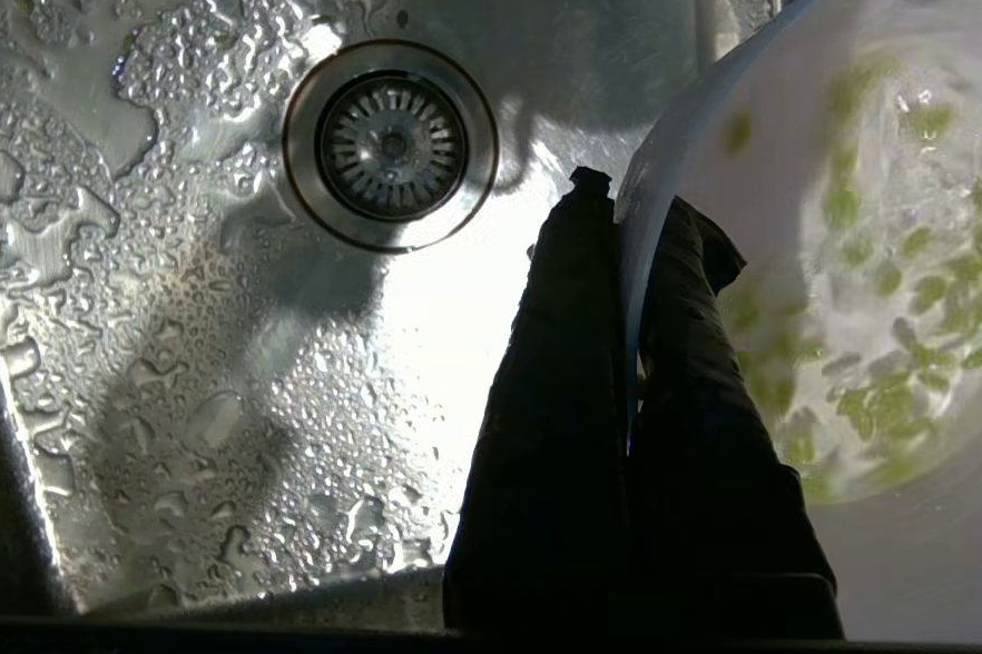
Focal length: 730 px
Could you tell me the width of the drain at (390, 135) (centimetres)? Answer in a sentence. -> The drain at (390, 135) is approximately 11.0cm in width.
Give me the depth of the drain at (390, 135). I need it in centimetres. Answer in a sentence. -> The estimated depth of the drain at (390, 135) from the camera is 39.0cm.
